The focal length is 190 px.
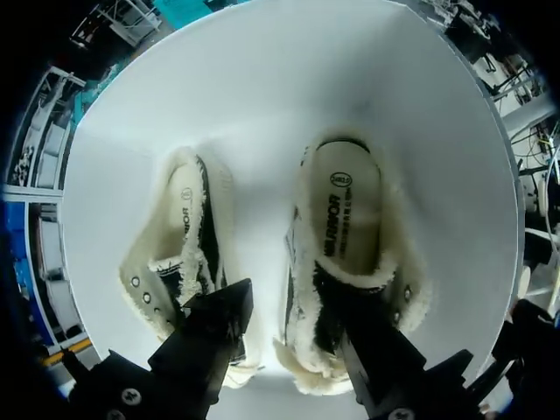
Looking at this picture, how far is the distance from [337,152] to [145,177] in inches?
9.87

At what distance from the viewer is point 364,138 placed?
13.4cm

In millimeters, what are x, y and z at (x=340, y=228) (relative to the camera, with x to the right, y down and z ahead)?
(46, 11, 150)

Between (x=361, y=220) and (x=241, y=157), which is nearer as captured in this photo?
(x=361, y=220)

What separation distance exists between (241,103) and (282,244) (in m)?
0.154

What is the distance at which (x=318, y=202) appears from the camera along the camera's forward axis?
15.2 centimetres

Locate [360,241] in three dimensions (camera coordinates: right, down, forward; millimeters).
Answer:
(63, 22, 145)

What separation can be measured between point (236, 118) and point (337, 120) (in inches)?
4.32

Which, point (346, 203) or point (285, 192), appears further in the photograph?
point (285, 192)

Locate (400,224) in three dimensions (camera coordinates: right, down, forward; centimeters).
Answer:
(7.6, 0.6, 10.5)

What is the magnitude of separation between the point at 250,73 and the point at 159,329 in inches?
9.79

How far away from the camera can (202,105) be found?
0.543 feet

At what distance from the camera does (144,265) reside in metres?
0.123

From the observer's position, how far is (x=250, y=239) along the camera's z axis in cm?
18.2

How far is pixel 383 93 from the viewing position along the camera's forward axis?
166mm

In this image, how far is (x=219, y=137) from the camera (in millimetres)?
189

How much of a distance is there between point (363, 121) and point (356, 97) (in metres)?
0.029

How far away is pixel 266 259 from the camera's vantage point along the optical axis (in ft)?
0.590

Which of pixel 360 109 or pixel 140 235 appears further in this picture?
pixel 360 109

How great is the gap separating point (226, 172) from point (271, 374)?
25.9 centimetres

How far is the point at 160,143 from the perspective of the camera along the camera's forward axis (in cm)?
19.8
